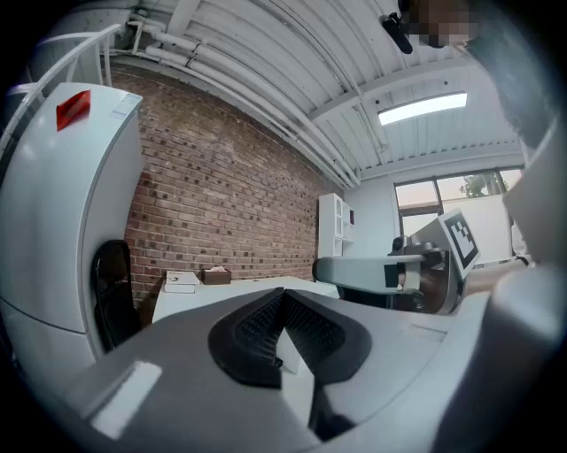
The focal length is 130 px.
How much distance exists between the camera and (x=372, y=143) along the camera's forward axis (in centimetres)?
216.5

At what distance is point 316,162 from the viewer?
92.33 inches

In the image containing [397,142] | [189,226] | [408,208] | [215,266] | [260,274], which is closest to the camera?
[189,226]

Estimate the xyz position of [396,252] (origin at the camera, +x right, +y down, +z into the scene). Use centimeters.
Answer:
(14.4, 3.6, 14.1)

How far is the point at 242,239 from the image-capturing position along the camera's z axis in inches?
47.99

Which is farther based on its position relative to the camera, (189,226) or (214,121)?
(214,121)

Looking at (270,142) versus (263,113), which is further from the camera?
(270,142)

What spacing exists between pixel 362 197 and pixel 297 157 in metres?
2.010

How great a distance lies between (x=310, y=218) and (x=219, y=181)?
140.1 cm

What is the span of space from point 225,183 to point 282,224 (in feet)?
2.586

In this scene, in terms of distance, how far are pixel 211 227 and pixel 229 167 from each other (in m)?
0.602

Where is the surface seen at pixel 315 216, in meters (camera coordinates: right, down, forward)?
(0.513, -0.135, 2.172)

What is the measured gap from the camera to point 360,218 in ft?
9.395

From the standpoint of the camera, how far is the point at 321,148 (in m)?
1.930

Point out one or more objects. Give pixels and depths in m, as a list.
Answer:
- desk (231, 287): 0.880 m

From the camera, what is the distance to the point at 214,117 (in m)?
1.062

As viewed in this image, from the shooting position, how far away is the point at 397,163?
2.529m

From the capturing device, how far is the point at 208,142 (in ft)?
3.375
